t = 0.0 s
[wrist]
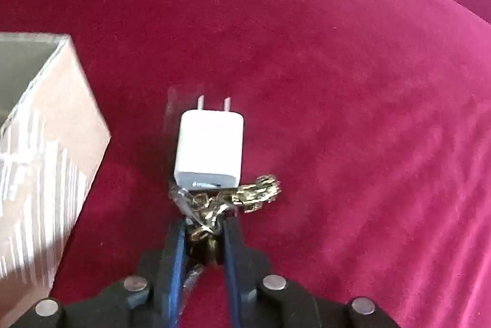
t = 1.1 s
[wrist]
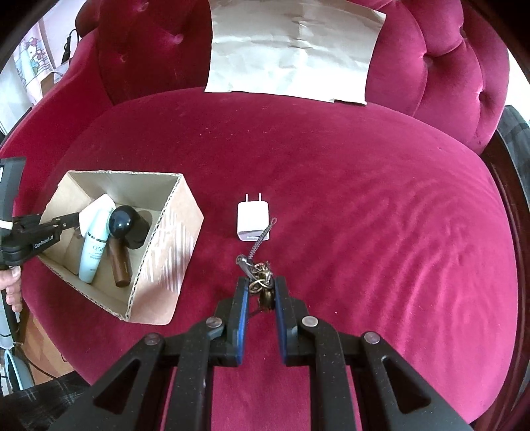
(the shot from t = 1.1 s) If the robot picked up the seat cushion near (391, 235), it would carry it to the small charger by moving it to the left in the frame.
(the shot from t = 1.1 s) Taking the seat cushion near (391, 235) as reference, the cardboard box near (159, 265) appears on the left side in the photo.
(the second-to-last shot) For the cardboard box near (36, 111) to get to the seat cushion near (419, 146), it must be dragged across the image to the right.
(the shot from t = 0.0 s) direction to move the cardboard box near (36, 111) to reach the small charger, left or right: right
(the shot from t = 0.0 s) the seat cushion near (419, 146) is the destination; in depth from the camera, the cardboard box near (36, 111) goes farther
